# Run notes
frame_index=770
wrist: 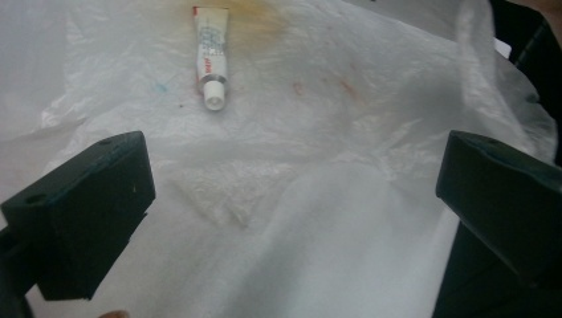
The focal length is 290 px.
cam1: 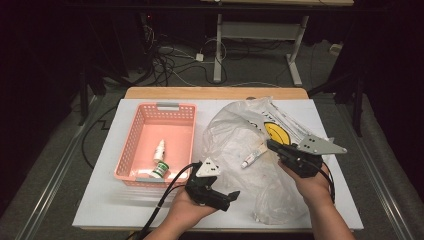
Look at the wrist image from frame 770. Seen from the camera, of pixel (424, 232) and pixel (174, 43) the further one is pixel (174, 43).
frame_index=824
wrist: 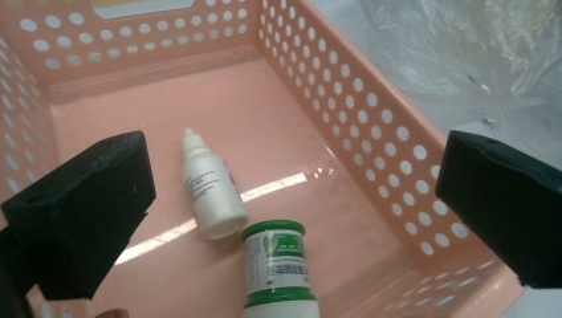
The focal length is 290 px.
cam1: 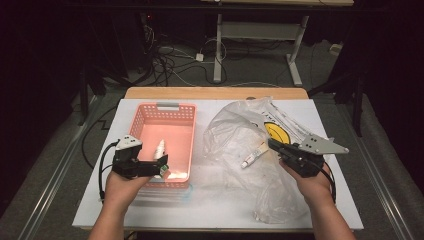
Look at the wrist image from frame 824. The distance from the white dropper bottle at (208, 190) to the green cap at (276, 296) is 7.3 cm.
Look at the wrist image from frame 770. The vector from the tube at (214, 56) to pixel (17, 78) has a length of 13.0 cm.
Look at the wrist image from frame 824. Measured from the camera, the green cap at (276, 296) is 14.1 cm away.
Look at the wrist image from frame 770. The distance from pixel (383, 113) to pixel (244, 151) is 12.3 cm.
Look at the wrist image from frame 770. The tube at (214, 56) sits 21.8 cm from the camera.
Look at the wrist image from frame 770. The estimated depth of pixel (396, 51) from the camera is 29.3 cm.
